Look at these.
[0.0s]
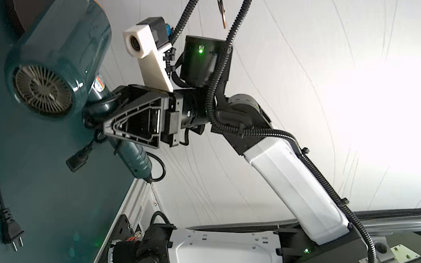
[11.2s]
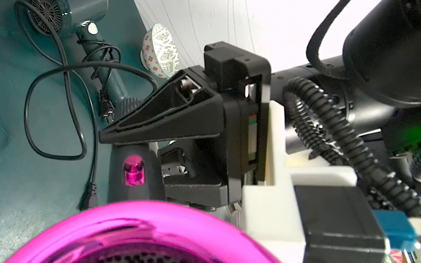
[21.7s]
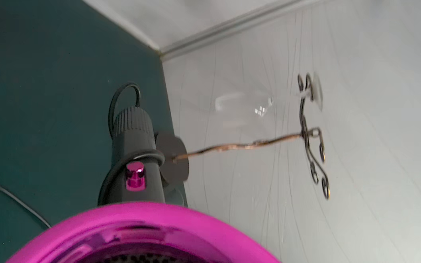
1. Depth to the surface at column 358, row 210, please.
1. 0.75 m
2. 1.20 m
1
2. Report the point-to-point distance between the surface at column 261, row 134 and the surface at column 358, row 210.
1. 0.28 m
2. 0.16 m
1
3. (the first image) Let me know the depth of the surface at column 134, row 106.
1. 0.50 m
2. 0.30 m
2
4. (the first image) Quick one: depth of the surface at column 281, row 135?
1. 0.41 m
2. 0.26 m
1
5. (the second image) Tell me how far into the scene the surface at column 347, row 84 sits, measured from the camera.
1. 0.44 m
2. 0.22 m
2
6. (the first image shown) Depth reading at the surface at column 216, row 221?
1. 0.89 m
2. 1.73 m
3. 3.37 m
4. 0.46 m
1
